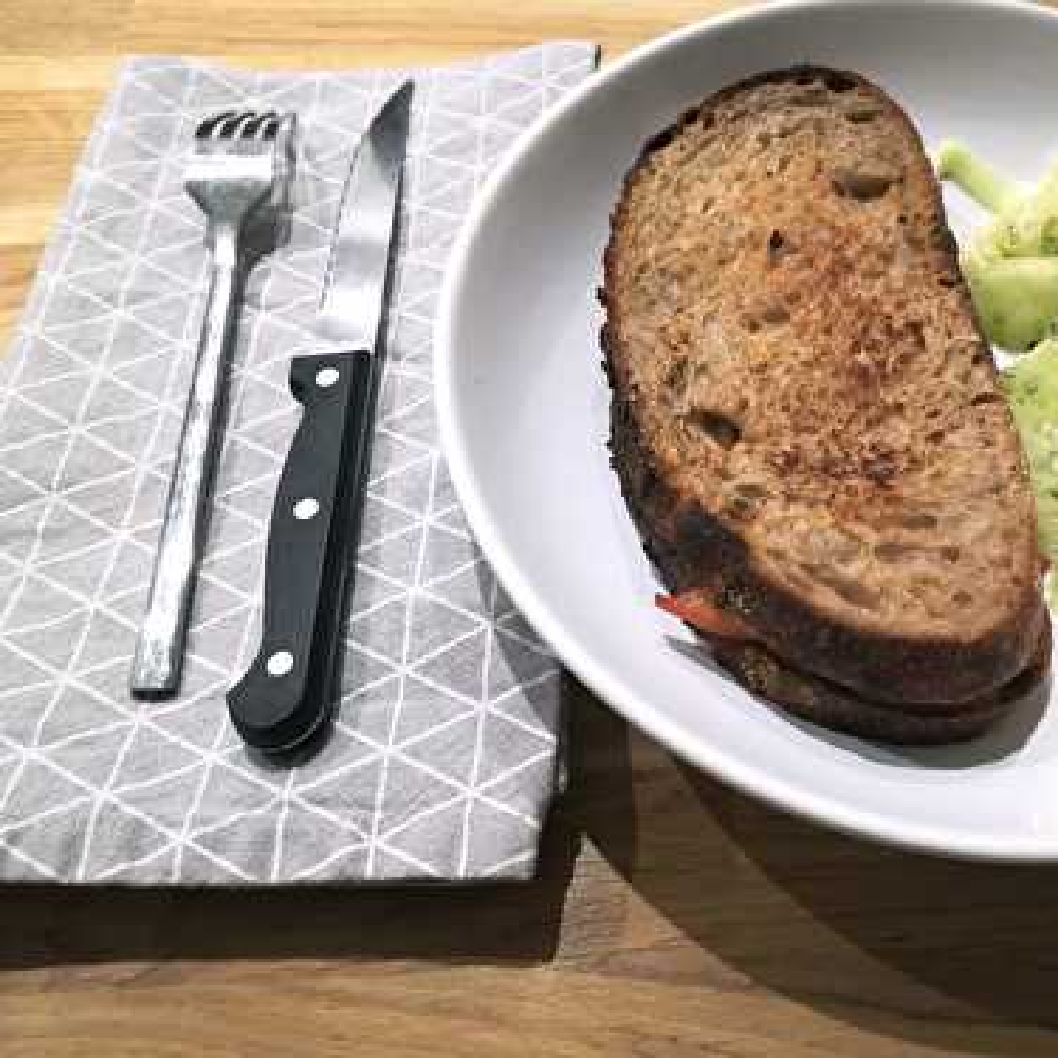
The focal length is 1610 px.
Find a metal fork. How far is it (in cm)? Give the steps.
Pixel: (232, 241)
Opposite edges: (153, 692), (255, 117)
Apparent span = √((255 - 153)² + (692 - 117)²) = 584 px
Physical span ≈ 17.9 cm
Depth = focal length × physical span / apparent span = 1610 × 17.9 / 584 = 49.3 cm
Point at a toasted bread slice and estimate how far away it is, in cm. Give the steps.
Pixel: (816, 396)
Opposite edges: (720, 97), (940, 734)
Apparent span = √((940 - 720)² + (734 - 97)²) = 674 px
Physical span ≈ 18.1 cm
Depth = focal length × physical span / apparent span = 1610 × 18.1 / 674 = 43.2 cm
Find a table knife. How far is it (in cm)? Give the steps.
Pixel: (328, 461)
Opposite edges: (277, 754), (407, 83)
Apparent span = √((407 - 277)² + (754 - 83)²) = 683 px
Physical span ≈ 18.1 cm
Depth = focal length × physical span / apparent span = 1610 × 18.1 / 683 = 42.7 cm
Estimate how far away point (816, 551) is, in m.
0.402
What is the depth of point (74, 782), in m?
0.396
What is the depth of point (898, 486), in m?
0.420
